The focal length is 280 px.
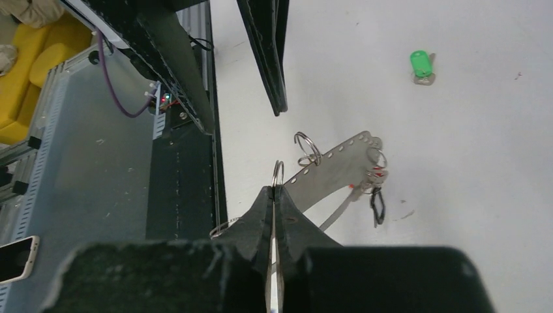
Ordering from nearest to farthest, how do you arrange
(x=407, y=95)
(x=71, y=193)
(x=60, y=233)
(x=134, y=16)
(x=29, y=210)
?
(x=134, y=16) < (x=407, y=95) < (x=60, y=233) < (x=71, y=193) < (x=29, y=210)

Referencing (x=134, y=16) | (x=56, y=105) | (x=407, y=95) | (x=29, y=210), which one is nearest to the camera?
(x=134, y=16)

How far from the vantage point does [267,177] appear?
0.416 m

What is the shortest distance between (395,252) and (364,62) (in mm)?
444

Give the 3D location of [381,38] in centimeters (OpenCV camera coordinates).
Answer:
(16.3, -18.6, 43.4)

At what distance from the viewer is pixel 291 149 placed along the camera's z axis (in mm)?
419

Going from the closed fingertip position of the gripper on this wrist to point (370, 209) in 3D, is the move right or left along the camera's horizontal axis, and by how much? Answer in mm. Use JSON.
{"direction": "right", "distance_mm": 115}

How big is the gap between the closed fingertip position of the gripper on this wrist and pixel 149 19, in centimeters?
10.3

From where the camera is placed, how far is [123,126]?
0.610 m

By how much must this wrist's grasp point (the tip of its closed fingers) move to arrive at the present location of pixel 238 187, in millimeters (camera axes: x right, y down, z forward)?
(-57, 25, 279)

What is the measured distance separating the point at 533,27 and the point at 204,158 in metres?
0.489

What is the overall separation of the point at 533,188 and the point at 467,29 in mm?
231

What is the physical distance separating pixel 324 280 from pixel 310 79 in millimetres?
452

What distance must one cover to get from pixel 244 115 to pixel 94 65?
0.578m

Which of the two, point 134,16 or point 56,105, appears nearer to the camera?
point 134,16

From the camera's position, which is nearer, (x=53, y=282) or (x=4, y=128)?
(x=53, y=282)

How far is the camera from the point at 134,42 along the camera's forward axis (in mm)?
128

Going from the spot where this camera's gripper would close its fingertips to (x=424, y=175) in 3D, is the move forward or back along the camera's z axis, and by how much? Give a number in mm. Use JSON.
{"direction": "forward", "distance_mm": 183}

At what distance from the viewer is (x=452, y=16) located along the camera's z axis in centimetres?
40.1

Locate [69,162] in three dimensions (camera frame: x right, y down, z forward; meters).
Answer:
(-0.476, 0.007, 0.640)

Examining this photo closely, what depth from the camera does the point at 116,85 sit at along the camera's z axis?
2.280ft

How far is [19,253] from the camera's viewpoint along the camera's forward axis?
0.562 meters

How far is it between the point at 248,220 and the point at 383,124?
0.327 meters

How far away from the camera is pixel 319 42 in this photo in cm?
48.1

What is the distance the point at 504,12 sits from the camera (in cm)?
37.3

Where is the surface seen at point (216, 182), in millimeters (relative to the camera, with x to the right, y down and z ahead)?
(-97, 38, 450)

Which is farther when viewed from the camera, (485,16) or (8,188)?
(8,188)
